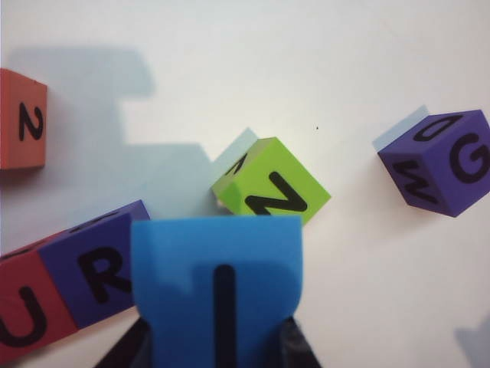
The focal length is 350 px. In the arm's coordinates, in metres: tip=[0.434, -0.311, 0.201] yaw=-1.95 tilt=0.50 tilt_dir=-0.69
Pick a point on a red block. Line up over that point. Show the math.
Red block: pixel (36, 318)
Spot straight below the gripper: (216, 319)
Offset right in the picture ~ -0.088 m
Offset up in the picture ~ -0.039 m
Picture right, in the arm's axes = (cos(yaw), sin(yaw)) = (cos(-1.95), sin(-1.95)) = (-0.370, -0.929)
Picture up, in the arm's axes = (-sin(yaw), cos(yaw)) = (0.929, -0.370)
Move = offset right * picture right + offset up * picture up = -0.088 * (-0.370, -0.929) + (-0.039) * (0.929, -0.370) = (-0.004, 0.096) m
New position = tip + move = (0.434, -0.311) + (-0.004, 0.096) = (0.430, -0.215) m
Length of the move = sqrt((-0.004)**2 + 0.096**2) = 0.096 m
Already lined up (within 0.02 m)? 0.096 >= 0.02, so no
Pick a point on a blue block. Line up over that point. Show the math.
Blue block: pixel (217, 280)
Spot straight below the gripper: (216, 319)
Offset right in the picture ~ 0.000 m
Offset up in the picture ~ 0.011 m
Picture right, in the arm's axes = (cos(yaw), sin(yaw)) = (cos(-1.95), sin(-1.95)) = (-0.370, -0.929)
Picture up, in the arm's axes = (-sin(yaw), cos(yaw)) = (0.929, -0.370)
Move = offset right * picture right + offset up * picture up = 0.000 * (-0.370, -0.929) + 0.011 * (0.929, -0.370) = (0.010, -0.004) m
New position = tip + move = (0.434, -0.311) + (0.010, -0.004) = (0.444, -0.315) m
Length of the move = sqrt(0.010**2 + (-0.004)**2) = 0.011 m
Already lined up (within 0.02 m)? 0.011 < 0.02, so yes
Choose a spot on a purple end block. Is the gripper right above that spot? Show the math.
Purple end block: pixel (438, 162)
Spot straight below the gripper: (216, 319)
Offset right in the picture ~ 0.146 m
Offset up in the picture ~ 0.051 m
Picture right, in the arm's axes = (cos(yaw), sin(yaw)) = (cos(-1.95), sin(-1.95)) = (-0.370, -0.929)
Picture up, in the arm's axes = (-sin(yaw), cos(yaw)) = (0.929, -0.370)
Move = offset right * picture right + offset up * picture up = 0.146 * (-0.370, -0.929) + 0.051 * (0.929, -0.370) = (-0.007, -0.155) m
New position = tip + move = (0.434, -0.311) + (-0.007, -0.155) = (0.427, -0.466) m
Length of the move = sqrt((-0.007)**2 + (-0.155)**2) = 0.155 m
Lined up (within 0.02 m)? 0.155 >= 0.02, so no
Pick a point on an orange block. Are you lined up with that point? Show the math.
Orange block: pixel (23, 95)
Spot straight below the gripper: (216, 319)
Offset right in the picture ~ -0.099 m
Offset up in the picture ~ 0.080 m
Picture right, in the arm's axes = (cos(yaw), sin(yaw)) = (cos(-1.95), sin(-1.95)) = (-0.370, -0.929)
Picture up, in the arm's axes = (-sin(yaw), cos(yaw)) = (0.929, -0.370)
Move = offset right * picture right + offset up * picture up = -0.099 * (-0.370, -0.929) + 0.080 * (0.929, -0.370) = (0.111, 0.062) m
New position = tip + move = (0.434, -0.311) + (0.111, 0.062) = (0.545, -0.249) m
Length of the move = sqrt(0.111**2 + 0.062**2) = 0.127 m
Lined up (within 0.02 m)? 0.127 >= 0.02, so no
